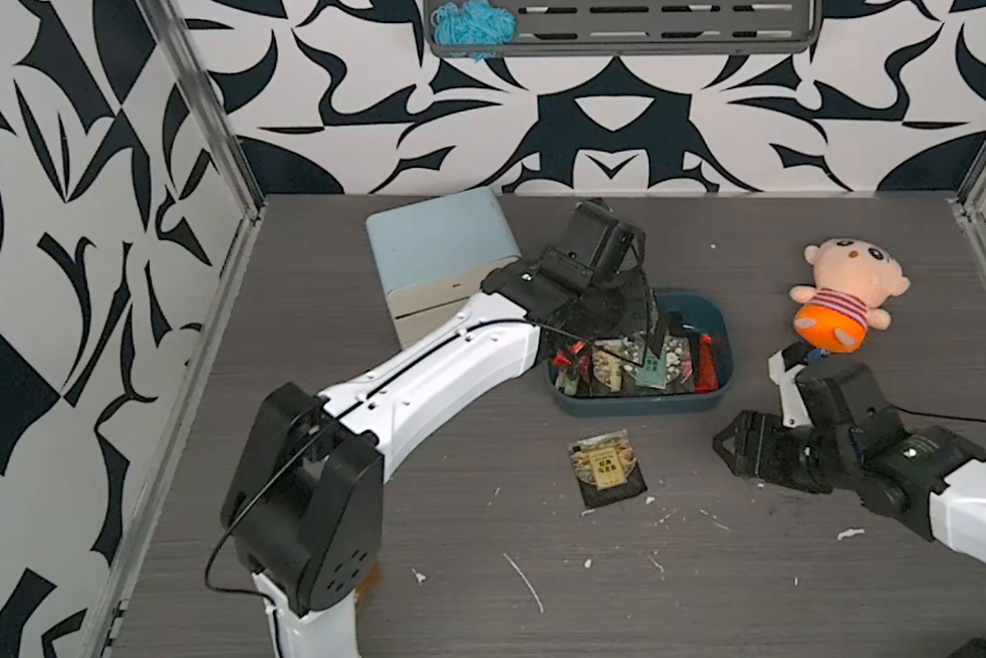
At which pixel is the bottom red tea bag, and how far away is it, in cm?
(706, 383), 99.6 cm
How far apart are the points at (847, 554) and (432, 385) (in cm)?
58.9
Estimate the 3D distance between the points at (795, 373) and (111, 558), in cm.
82.6
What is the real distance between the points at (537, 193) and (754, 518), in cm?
61.7
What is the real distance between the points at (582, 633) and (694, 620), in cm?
12.2
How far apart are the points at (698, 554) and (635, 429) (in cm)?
16.7
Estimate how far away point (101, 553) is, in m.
0.894
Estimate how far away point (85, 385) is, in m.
0.873
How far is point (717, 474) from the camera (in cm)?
93.0
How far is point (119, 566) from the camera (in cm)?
91.3
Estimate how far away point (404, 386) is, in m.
0.525
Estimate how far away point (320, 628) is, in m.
0.549
